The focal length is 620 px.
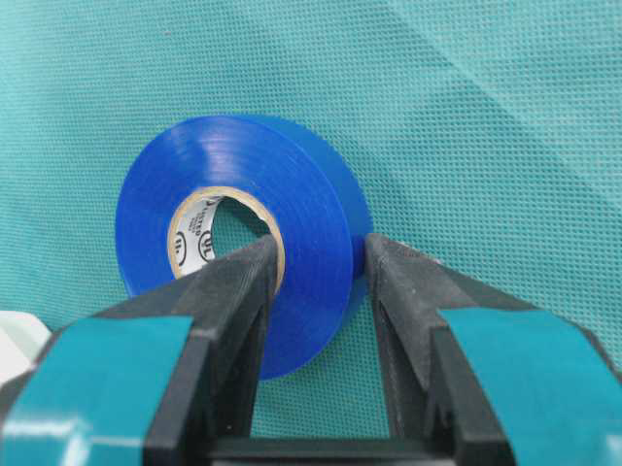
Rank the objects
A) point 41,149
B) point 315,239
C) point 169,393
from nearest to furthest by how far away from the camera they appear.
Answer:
point 169,393, point 315,239, point 41,149

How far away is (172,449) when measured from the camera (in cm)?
7.2

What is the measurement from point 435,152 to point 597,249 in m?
0.04

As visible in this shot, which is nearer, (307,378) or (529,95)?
(529,95)

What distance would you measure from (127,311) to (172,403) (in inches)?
1.17

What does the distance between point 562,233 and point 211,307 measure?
0.09 metres

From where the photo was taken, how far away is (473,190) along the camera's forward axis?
0.16 metres

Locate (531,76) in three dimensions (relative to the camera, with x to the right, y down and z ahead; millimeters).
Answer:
(54, -36, 146)

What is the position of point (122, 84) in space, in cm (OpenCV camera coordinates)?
(-5.6, -4.5, 19.2)

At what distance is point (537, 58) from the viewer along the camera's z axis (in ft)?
0.48

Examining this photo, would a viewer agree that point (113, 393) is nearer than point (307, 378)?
Yes

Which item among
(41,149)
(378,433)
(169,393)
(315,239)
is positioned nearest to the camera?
(169,393)

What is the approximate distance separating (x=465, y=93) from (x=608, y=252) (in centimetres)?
5.1

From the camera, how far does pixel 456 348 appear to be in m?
0.09

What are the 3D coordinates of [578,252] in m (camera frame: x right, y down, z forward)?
(0.067, 0.006, 0.149)

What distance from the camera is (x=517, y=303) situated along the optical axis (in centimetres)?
10.8

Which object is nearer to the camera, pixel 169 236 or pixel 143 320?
pixel 143 320

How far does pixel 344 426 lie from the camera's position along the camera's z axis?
0.18 metres

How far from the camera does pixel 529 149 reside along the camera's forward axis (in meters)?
0.15

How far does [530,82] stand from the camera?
147mm

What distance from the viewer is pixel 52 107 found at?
8.06 inches

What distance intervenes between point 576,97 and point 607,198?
2.5 cm

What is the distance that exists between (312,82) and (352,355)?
0.257 feet
